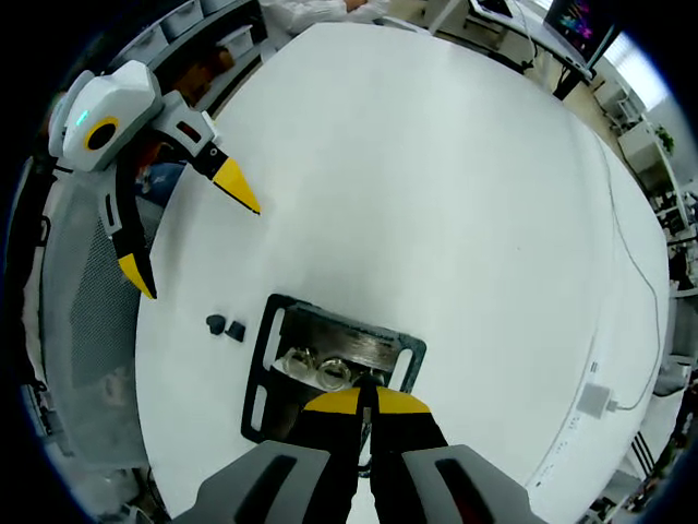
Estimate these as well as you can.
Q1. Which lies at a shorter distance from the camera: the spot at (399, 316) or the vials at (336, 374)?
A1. the vials at (336, 374)

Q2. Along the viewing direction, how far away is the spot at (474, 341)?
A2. 183 mm

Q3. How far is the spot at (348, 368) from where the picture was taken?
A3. 136 mm

